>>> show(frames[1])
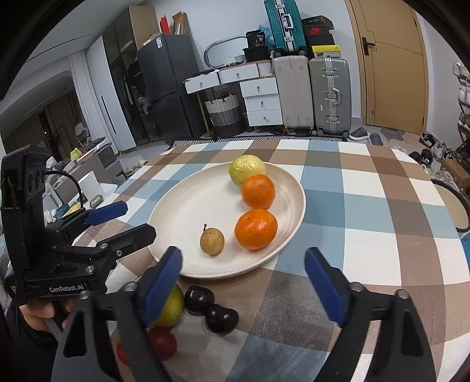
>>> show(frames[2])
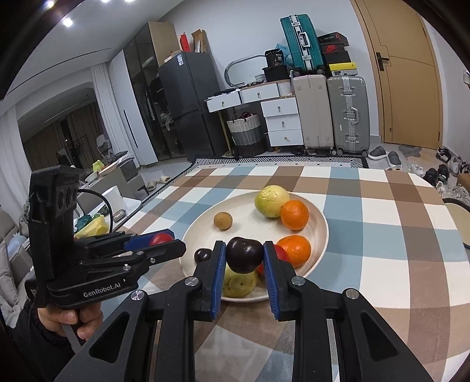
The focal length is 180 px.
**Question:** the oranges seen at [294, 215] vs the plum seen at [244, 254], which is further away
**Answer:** The oranges.

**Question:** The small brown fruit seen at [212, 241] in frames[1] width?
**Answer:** 1.0in.

